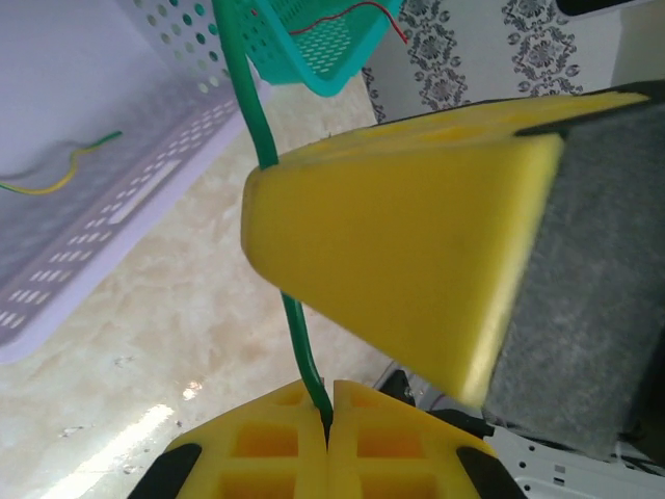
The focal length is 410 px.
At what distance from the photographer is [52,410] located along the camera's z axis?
259mm

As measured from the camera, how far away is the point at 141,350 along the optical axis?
0.306 m

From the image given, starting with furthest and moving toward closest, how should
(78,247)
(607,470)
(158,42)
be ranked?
(607,470) > (158,42) > (78,247)

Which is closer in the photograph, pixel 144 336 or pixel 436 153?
pixel 436 153

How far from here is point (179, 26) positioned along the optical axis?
0.304 metres

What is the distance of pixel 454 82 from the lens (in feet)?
1.876

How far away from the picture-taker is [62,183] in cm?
27.0

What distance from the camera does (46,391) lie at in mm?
258

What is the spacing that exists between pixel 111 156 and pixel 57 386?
0.162 m

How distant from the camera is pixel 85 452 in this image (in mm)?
271

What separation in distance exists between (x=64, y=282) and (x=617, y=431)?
224mm

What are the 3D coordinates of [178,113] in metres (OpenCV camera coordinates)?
(-0.122, -0.115, 0.337)

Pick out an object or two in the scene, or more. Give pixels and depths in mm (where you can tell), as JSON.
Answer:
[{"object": "yellow-green wire", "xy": [71, 175]}, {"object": "green cable", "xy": [302, 348]}, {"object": "purple basket", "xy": [125, 208], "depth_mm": 252}, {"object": "red wire", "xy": [331, 17]}]

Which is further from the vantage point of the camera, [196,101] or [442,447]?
[196,101]

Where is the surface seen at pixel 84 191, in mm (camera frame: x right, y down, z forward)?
(-167, -42, 281)

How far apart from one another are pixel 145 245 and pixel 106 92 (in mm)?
117

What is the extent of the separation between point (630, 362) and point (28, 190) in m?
0.308

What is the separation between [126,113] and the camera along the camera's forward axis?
1.010 ft
